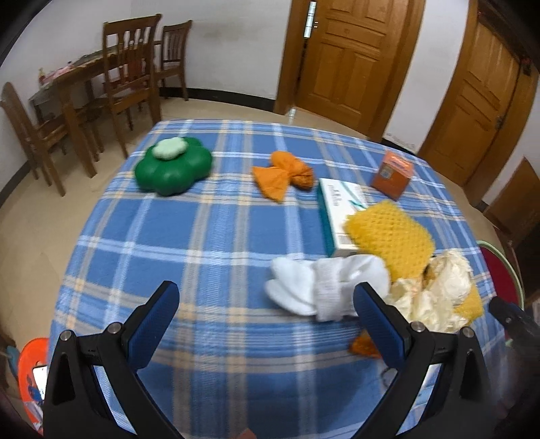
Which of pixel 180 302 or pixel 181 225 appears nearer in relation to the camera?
pixel 180 302

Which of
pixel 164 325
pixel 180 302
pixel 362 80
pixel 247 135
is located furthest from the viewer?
pixel 362 80

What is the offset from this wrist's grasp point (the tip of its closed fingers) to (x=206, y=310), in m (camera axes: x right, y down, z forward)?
(-0.045, 0.030, 0.008)

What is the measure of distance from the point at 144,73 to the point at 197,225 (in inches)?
56.29

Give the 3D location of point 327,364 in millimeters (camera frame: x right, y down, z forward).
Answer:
(43, 102, 120)

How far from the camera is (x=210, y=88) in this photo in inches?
66.84

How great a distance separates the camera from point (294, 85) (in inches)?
64.42

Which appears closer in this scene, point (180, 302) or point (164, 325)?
point (164, 325)

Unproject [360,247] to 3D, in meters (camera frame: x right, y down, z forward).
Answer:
(0.076, 0.019, 0.156)

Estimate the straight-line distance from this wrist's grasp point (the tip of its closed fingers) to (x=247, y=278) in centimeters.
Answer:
3.3

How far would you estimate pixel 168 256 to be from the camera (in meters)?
0.161

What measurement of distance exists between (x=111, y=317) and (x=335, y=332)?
178mm

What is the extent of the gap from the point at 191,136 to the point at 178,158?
0.105m

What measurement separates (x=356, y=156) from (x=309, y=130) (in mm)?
95

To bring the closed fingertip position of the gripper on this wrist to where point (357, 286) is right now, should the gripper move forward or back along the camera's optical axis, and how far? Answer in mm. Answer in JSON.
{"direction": "back", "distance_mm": 28}

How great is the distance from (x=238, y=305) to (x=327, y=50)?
2.054m

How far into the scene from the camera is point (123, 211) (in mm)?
182

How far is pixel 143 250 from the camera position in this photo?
0.161 meters

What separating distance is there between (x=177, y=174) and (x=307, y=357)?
7.89 inches

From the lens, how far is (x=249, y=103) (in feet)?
5.634

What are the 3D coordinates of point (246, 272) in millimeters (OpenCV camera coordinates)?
(-17, 39, 162)

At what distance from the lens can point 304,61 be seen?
148.5 cm

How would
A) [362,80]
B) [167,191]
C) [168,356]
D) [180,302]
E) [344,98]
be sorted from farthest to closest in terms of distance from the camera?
[344,98] > [362,80] > [167,191] > [180,302] > [168,356]

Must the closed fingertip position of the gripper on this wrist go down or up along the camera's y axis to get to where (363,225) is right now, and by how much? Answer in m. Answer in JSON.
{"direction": "up", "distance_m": 0.033}

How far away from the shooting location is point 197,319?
133 mm

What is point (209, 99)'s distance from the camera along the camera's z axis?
1.793m

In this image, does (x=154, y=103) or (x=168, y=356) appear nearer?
(x=168, y=356)
